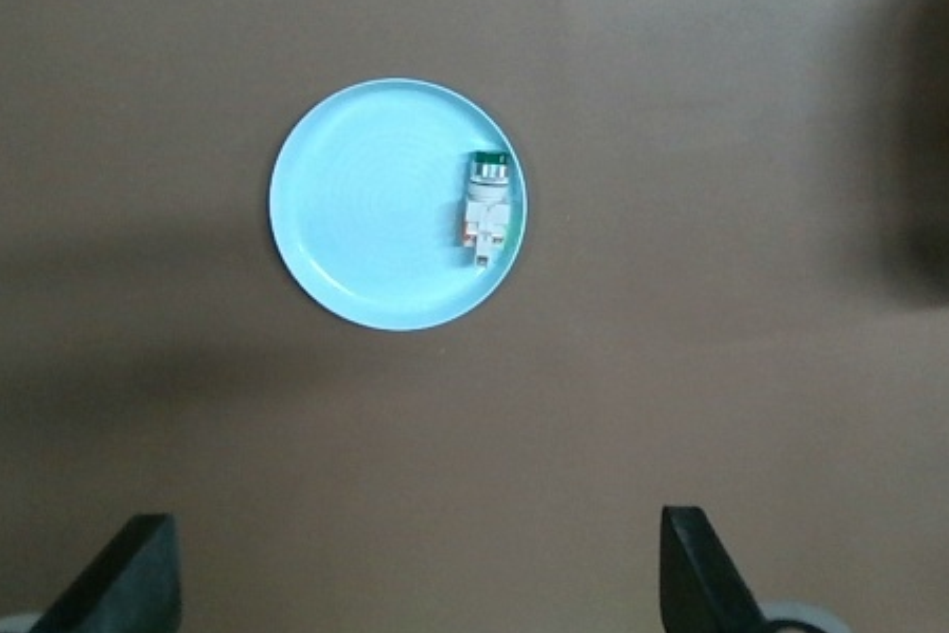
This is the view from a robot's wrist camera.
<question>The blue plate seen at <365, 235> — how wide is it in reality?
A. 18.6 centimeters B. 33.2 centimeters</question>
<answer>A</answer>
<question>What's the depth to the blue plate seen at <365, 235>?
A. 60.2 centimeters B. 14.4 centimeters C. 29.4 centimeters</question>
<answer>A</answer>
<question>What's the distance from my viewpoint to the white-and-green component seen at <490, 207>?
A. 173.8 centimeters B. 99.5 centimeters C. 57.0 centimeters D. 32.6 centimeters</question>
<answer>C</answer>
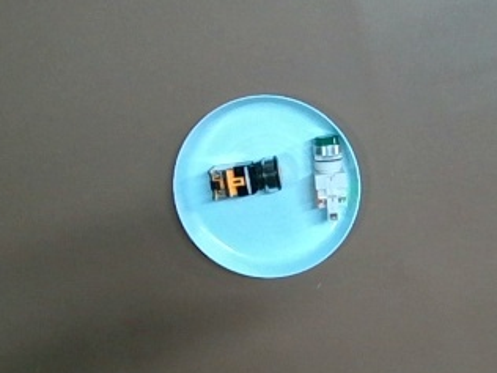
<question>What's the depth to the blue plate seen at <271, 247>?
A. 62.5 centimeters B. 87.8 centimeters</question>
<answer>A</answer>
